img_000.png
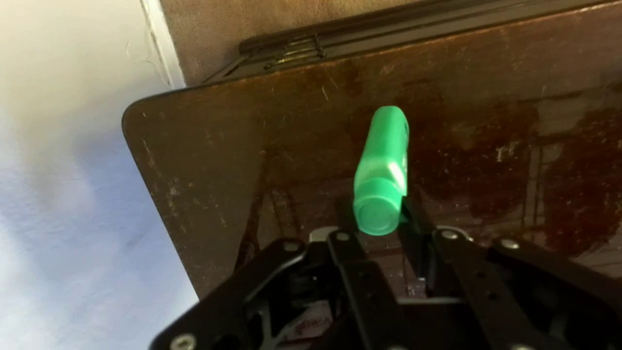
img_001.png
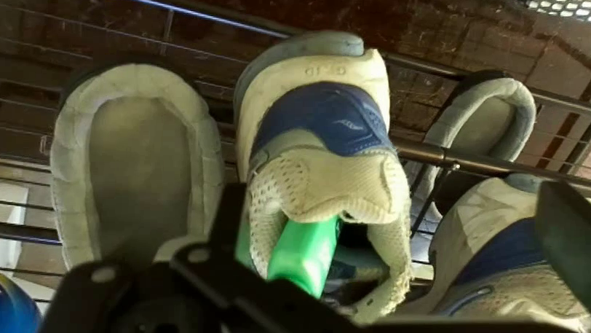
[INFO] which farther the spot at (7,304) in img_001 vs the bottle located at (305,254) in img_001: spot at (7,304) in img_001
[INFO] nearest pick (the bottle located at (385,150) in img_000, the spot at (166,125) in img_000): bottle located at (385,150) in img_000
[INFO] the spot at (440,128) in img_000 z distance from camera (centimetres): 35
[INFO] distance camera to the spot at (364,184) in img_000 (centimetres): 17
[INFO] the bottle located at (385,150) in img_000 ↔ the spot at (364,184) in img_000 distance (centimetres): 3
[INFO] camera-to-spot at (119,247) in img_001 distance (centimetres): 33
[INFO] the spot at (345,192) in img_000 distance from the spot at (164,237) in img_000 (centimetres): 62
